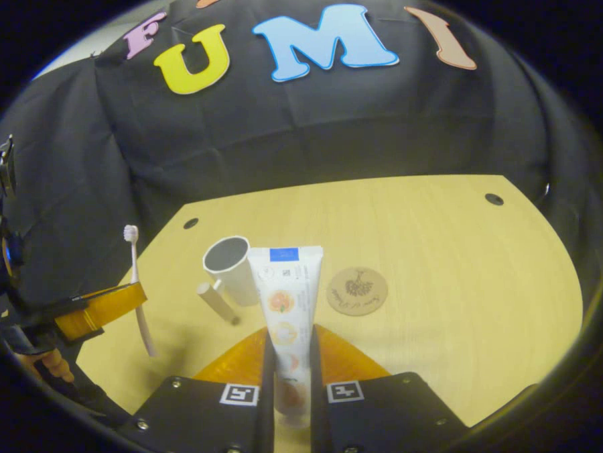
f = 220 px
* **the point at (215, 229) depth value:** 21.9 in
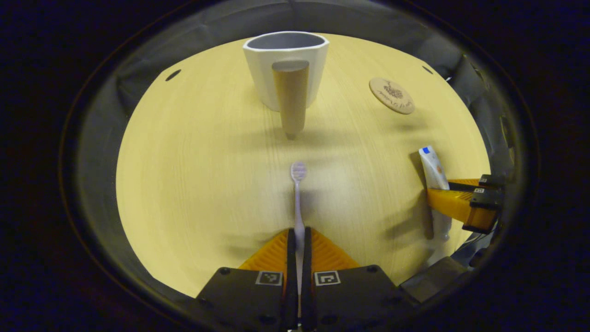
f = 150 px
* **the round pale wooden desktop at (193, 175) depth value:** 6.0 in
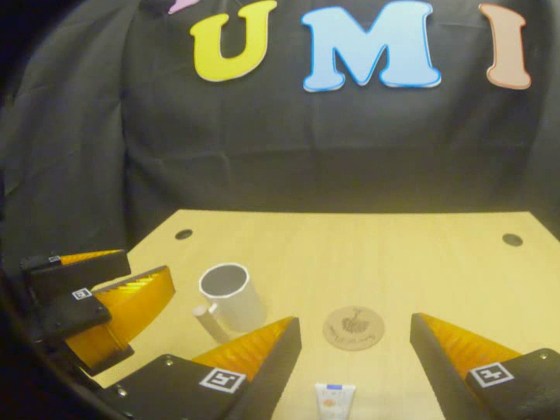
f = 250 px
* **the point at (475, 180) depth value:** 20.2 in
